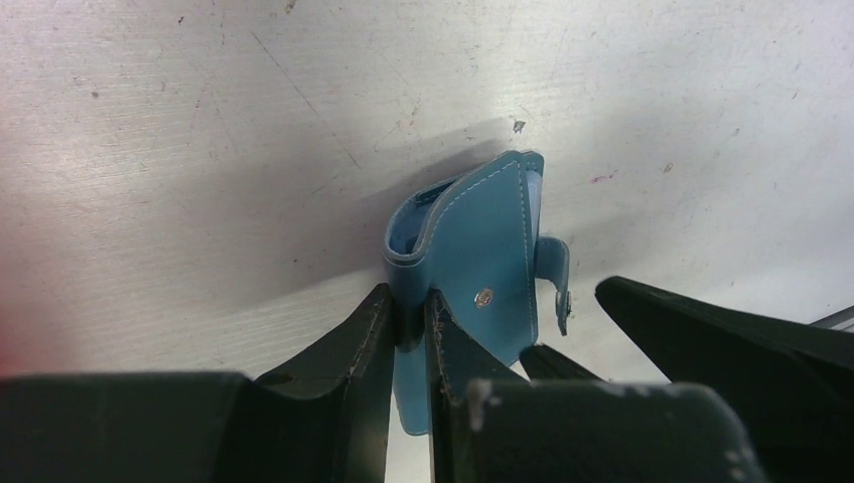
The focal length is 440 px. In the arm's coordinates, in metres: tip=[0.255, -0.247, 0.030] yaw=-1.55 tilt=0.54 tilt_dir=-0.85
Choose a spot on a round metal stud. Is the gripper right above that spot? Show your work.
Round metal stud: at (484, 296)
Where the gripper would land: (386, 262)
Error right in the picture ~ 0.031 m
Error up in the picture ~ -0.009 m
Picture right, in the arm's axes = (cos(yaw), sin(yaw)) = (cos(-1.55), sin(-1.55)) = (0.021, -1.000)
Picture up, in the arm's axes = (-sin(yaw), cos(yaw)) = (1.000, 0.021)
Move = error right * picture right + error up * picture up = 0.031 * (0.021, -1.000) + (-0.009) * (1.000, 0.021) = (-0.008, -0.031) m
New position = tip + move = (0.255, -0.247) + (-0.008, -0.031) = (0.247, -0.278) m
Distance to move = sqrt((-0.008)**2 + (-0.031)**2) = 0.032 m
Lined up (within 0.02 m)? 0.032 >= 0.02, so no
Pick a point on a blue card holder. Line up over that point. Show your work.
Blue card holder: at (466, 249)
Where the gripper would land: (386, 262)
Error right in the picture ~ 0.020 m
Error up in the picture ~ 0.016 m
Picture right, in the arm's axes = (cos(yaw), sin(yaw)) = (cos(-1.55), sin(-1.55)) = (0.021, -1.000)
Picture up, in the arm's axes = (-sin(yaw), cos(yaw)) = (1.000, 0.021)
Move = error right * picture right + error up * picture up = 0.020 * (0.021, -1.000) + 0.016 * (1.000, 0.021) = (0.016, -0.020) m
New position = tip + move = (0.255, -0.247) + (0.016, -0.020) = (0.271, -0.267) m
Distance to move = sqrt(0.016**2 + (-0.020)**2) = 0.026 m
Already lined up (within 0.02 m)? 0.026 >= 0.02, so no
